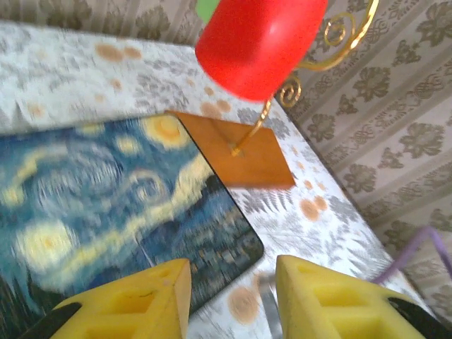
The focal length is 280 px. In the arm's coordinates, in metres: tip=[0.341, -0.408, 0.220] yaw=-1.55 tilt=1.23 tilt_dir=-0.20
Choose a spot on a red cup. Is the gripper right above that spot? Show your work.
Red cup: at (261, 42)
Going straight down, the gripper lands at: (135, 331)
Error right in the image ≈ 0.015 m
Error up in the image ≈ 0.158 m
Image right, in the arm's axes = (cos(yaw), sin(yaw)) = (cos(-1.55), sin(-1.55)) = (0.021, -1.000)
Image up, in the arm's axes = (-sin(yaw), cos(yaw)) = (1.000, 0.021)
Move = error right × image right + error up × image up = 0.015 × (0.021, -1.000) + 0.158 × (1.000, 0.021) = (0.158, -0.012) m
New position = tip + move = (0.341, -0.408) + (0.158, -0.012) = (0.499, -0.420) m
Length of the move = √(0.158² + (-0.012)²) = 0.158 m
Lined up (within 0.02 m)? 0.158 ≥ 0.02, so no
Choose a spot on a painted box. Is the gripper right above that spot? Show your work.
Painted box: at (106, 198)
Going straight down, the gripper lands at: (135, 331)
Error right in the image ≈ -0.041 m
Error up in the image ≈ 0.084 m
Image right, in the arm's axes = (cos(yaw), sin(yaw)) = (cos(-1.55), sin(-1.55)) = (0.021, -1.000)
Image up, in the arm's axes = (-sin(yaw), cos(yaw)) = (1.000, 0.021)
Move = error right × image right + error up × image up = -0.041 × (0.021, -1.000) + 0.084 × (1.000, 0.021) = (0.083, 0.043) m
New position = tip + move = (0.341, -0.408) + (0.083, 0.043) = (0.424, -0.365) m
Length of the move = √(0.083² + 0.043²) = 0.093 m
Lined up (within 0.02 m)? 0.093 ≥ 0.02, so no
